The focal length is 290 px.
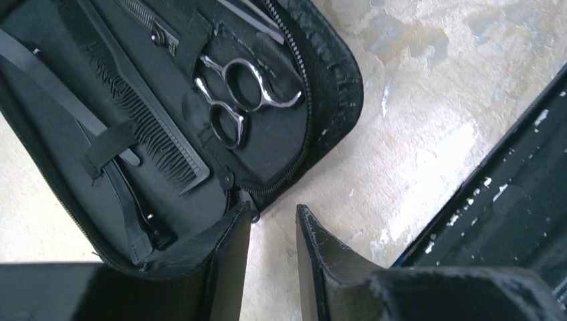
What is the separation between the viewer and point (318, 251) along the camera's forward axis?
85mm

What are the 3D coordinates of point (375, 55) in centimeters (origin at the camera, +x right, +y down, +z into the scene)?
(5.0, -6.2, 16.5)

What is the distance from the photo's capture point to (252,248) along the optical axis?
17.0 cm

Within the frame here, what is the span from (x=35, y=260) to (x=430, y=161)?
25.9cm

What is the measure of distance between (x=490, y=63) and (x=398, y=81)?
50 millimetres

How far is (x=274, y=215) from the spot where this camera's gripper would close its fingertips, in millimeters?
22

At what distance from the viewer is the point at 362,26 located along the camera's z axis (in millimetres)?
167

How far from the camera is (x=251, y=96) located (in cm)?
13.4

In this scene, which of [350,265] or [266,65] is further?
[266,65]

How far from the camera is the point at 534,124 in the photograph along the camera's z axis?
150 millimetres

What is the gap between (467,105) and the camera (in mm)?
157

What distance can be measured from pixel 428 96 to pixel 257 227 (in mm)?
123

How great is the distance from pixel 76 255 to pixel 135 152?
0.275 ft

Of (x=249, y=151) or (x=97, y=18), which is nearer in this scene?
(x=249, y=151)

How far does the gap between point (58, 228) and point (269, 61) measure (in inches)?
7.24

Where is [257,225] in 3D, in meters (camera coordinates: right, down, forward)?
(-0.018, 0.037, 0.171)

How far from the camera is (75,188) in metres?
0.173

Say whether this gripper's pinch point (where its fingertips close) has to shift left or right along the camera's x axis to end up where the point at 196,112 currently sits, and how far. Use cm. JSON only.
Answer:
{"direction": "left", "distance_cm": 4.5}

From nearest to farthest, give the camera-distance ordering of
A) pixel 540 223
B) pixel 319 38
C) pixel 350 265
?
pixel 350 265 < pixel 319 38 < pixel 540 223

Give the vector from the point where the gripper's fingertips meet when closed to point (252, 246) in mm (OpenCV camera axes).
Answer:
(-13, 25, 22)

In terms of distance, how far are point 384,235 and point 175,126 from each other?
0.135 meters

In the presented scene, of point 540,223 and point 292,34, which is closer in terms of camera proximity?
point 292,34

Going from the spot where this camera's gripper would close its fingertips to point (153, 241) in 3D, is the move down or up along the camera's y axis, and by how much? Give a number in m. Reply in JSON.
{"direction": "down", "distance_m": 0.020}

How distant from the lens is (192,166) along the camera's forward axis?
16.4cm

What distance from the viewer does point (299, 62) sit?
0.098 meters

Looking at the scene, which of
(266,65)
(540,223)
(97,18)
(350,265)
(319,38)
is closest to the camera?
(350,265)

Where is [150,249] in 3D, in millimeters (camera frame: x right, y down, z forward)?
(-70, 44, 145)
